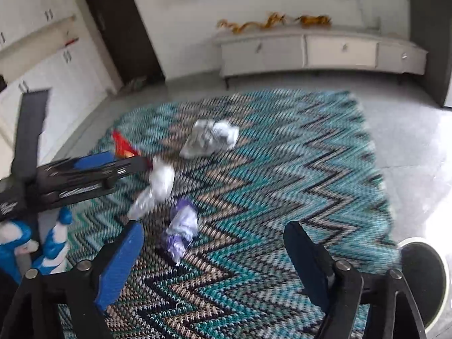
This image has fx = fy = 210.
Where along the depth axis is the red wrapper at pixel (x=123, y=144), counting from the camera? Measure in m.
0.315

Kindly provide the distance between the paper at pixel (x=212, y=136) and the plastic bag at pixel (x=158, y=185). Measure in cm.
10.1

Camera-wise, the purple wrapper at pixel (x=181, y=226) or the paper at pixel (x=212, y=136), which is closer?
purple wrapper

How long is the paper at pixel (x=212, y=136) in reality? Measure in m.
0.079

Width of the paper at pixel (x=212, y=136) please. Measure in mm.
56

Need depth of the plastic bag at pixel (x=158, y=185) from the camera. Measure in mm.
266

